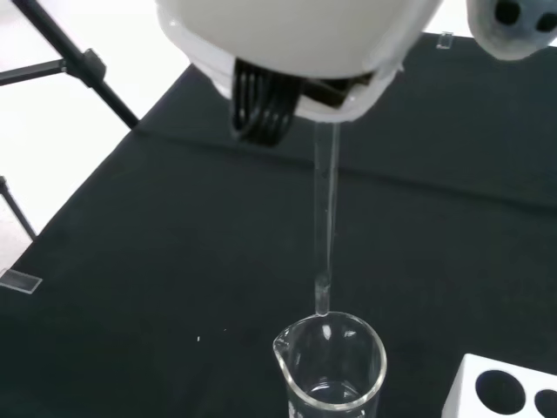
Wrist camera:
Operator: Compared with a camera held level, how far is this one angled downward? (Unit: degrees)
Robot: 46°
